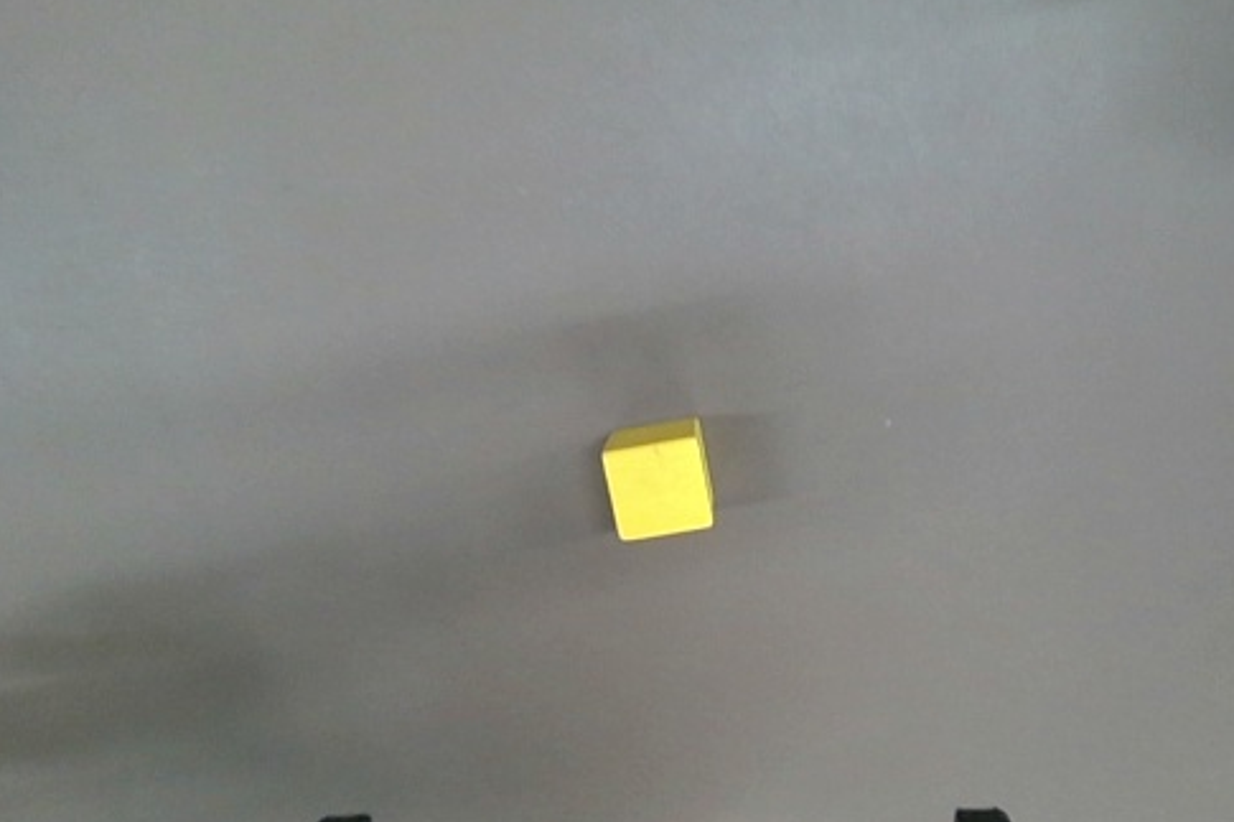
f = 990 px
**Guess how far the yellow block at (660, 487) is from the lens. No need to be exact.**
50 centimetres

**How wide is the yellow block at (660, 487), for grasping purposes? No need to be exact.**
5 centimetres

